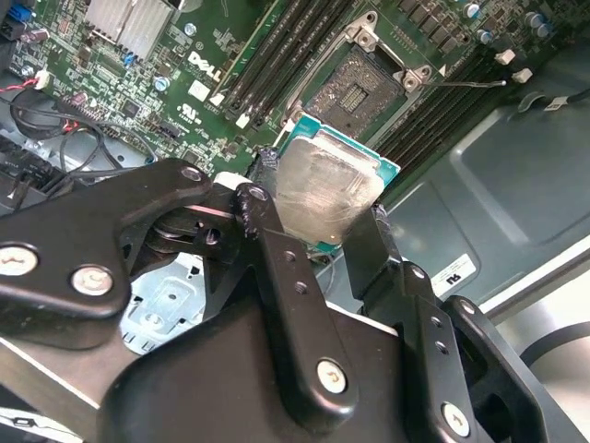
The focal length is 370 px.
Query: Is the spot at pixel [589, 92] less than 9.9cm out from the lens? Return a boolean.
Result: False
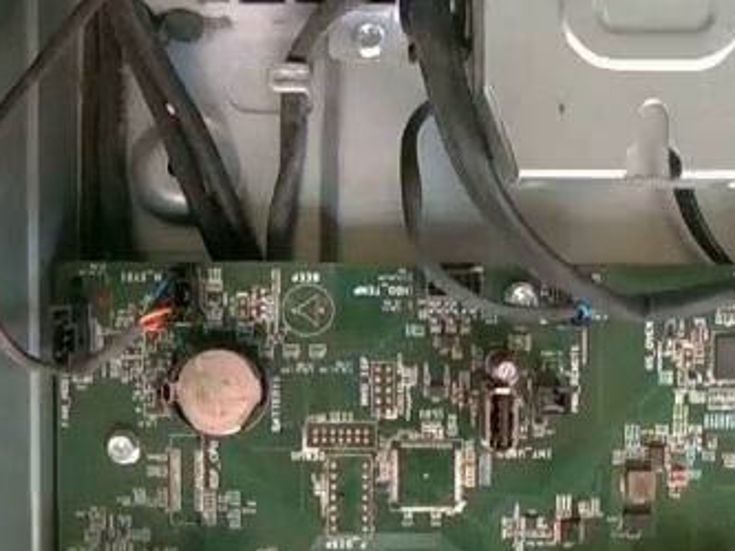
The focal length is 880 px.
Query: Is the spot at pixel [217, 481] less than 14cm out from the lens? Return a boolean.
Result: False
